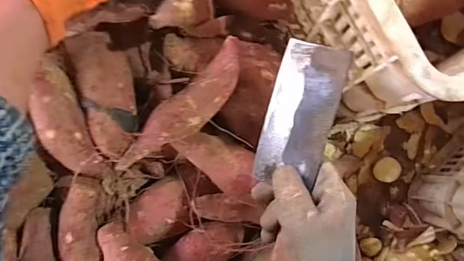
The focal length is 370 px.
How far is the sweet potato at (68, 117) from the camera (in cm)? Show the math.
Opposite edges: (46, 53), (101, 176)
Real size ≈ 13.7 cm
Size in pixels = √((101 - 46)² + (176 - 53)²) = 135 px
Distance from the camera = focal length × real size / size in pixels = 370 × 13.7 / 135 = 37.5 cm
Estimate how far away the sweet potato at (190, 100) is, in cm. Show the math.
Opposite edges: (117, 169), (240, 50)
Real size ≈ 17.6 cm
Size in pixels = √((240 - 117)² + (169 - 50)²) = 171 px
Distance from the camera = focal length × real size / size in pixels = 370 × 17.6 / 171 = 38.1 cm
